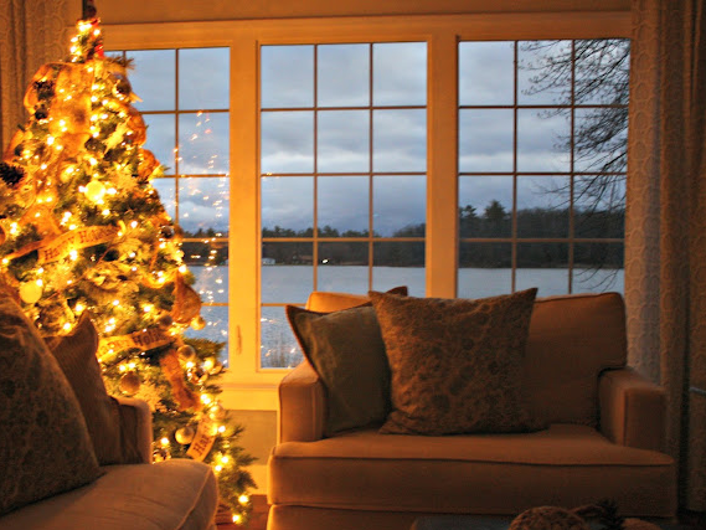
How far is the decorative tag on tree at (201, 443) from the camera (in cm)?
331.4
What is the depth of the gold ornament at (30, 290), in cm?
309.2
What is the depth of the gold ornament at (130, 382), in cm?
313.5
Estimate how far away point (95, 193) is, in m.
3.195
